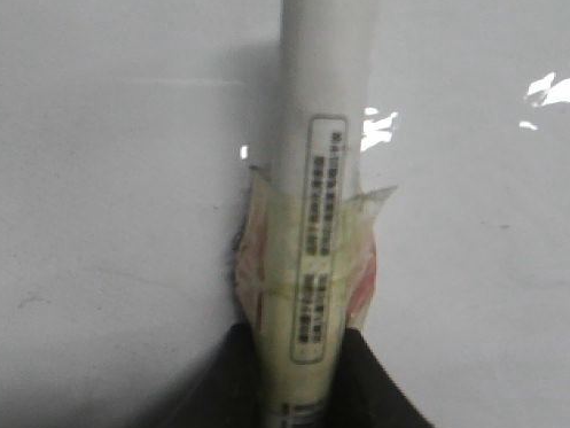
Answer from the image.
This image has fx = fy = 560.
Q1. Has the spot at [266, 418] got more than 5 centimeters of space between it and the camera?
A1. Yes

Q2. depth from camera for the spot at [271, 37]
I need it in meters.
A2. 0.113 meters

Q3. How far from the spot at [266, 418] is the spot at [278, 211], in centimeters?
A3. 3.7 centimeters

